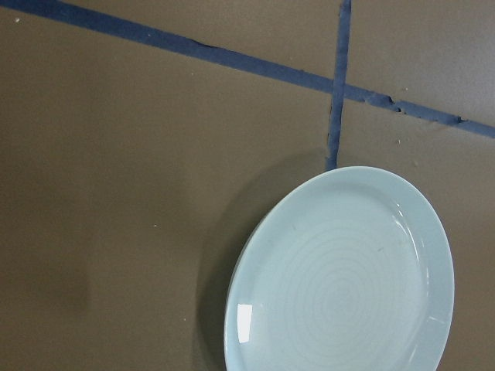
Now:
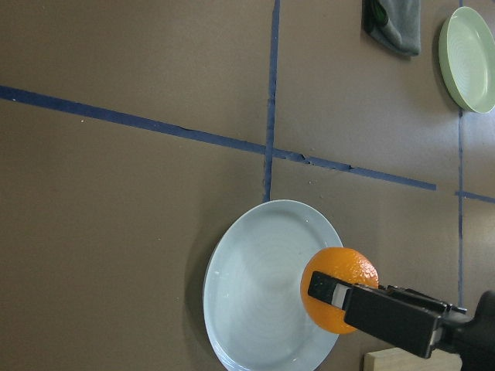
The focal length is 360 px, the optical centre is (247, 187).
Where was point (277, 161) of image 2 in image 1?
[350, 105]
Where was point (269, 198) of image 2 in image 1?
[336, 163]
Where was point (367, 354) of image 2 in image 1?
out of view
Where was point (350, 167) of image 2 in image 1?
[460, 120]
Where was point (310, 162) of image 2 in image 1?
[401, 110]
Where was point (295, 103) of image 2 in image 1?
[381, 13]
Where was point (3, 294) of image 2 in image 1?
out of view
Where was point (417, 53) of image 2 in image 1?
out of view
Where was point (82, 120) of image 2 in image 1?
[17, 19]
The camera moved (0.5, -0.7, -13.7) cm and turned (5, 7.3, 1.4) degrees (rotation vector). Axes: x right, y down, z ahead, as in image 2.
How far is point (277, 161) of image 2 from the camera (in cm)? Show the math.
In image 1: (350, 105)
Lens distortion: small
Without the rotation = (350, 105) rotated by (-5, -7.3, -1.4) degrees = (299, 137)
Shift in y = 137 - 161 = -24 px
Pixels from centre = 137 - 187 = -50 px
Depth = (focal length * move down - pixels from centre * move ahead) / shift = (360 * (-0.7) - (-50) * (-13.7)) / (-24) = (-252 - 685) / (-24) = -937 / (-24) = 39.0 cm
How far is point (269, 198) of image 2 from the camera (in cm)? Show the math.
In image 1: (336, 163)
Lens distortion: small
Without the rotation = (336, 163) rotated by (-5, -7.3, -1.4) degrees = (288, 193)
Shift in x = 288 - 269 = 19 px
Pixels from centre = 288 - 247 = 41 px
Depth = (focal length * move right - pixels from centre * move ahead) / shift = (360 * 0.5 - 41 * (-13.7)) / 19 = (180 - (-561.7)) / 19 = 741.7 / 19 = 39.0 cm
